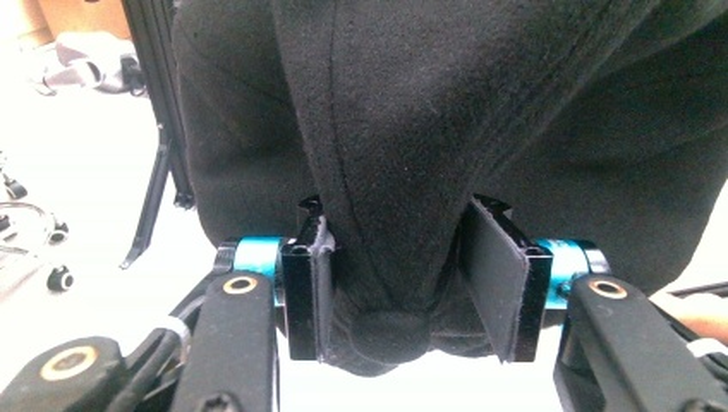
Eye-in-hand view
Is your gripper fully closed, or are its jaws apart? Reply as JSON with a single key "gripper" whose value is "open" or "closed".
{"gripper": "open"}

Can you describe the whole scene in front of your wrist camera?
A large piece of dark, soft-looking fabric hangs across most of the view, with its lower part bunched between two black gripper jaws that have shiny blue parts behind them. Behind it is a bright, washed-out floor with a thin black stand leg and some caster wheels on the left. Part of what looks like a hand or arm shows at the right edge.

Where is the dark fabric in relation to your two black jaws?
Part of the dark fabric is between the two black jaws, and the rest spreads out above and behind them.

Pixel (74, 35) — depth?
1.823 metres

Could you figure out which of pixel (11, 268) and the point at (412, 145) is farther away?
pixel (11, 268)

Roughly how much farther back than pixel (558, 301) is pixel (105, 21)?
2.111 metres

